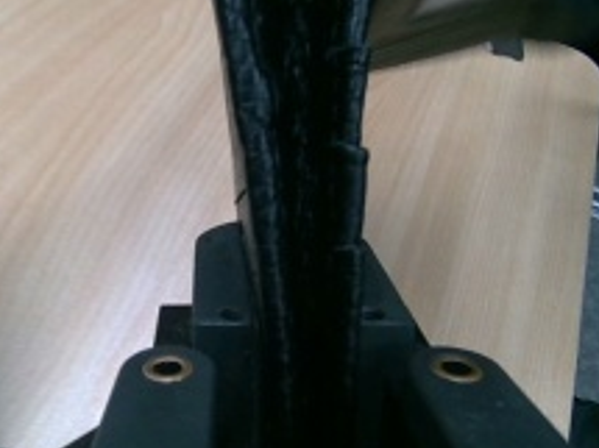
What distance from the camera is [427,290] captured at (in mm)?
284

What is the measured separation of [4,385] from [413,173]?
0.727ft

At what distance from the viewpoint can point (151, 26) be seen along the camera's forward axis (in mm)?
351

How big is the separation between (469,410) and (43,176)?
0.814ft

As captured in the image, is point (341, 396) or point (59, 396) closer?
point (341, 396)

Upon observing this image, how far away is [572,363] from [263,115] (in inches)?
9.70

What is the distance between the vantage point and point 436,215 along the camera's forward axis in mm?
313

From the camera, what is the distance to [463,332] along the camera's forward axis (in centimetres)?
27.5

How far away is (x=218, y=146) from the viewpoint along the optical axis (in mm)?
307

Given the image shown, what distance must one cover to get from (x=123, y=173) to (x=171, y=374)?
0.223m

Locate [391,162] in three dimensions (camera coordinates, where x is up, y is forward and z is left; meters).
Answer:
(0.032, 0.328, -0.047)

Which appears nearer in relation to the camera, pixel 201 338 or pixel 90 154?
pixel 201 338

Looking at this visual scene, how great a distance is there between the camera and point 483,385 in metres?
0.073

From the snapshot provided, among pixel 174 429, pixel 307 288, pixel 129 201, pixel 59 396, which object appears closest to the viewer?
pixel 174 429

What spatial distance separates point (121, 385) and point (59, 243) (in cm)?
20.1

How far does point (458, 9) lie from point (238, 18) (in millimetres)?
77

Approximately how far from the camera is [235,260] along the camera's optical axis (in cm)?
10.4

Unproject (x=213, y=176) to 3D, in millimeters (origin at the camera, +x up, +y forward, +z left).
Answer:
(23, 294, 43)

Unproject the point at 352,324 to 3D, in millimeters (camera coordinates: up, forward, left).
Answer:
(-13, 80, -7)

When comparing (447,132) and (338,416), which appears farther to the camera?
(447,132)

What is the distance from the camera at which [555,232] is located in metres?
0.326

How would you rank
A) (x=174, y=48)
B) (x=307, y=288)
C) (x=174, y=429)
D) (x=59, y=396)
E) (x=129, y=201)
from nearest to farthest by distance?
(x=174, y=429), (x=307, y=288), (x=59, y=396), (x=129, y=201), (x=174, y=48)

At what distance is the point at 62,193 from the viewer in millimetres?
267
